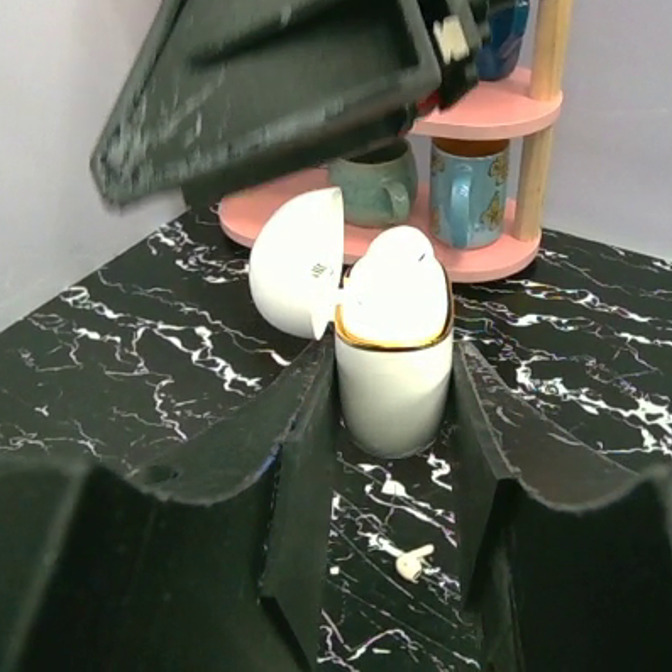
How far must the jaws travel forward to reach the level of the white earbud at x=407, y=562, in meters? Close to 0.065m.
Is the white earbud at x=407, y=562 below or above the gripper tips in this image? In the image, the white earbud at x=407, y=562 is below the gripper tips.
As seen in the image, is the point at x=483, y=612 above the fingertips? No.
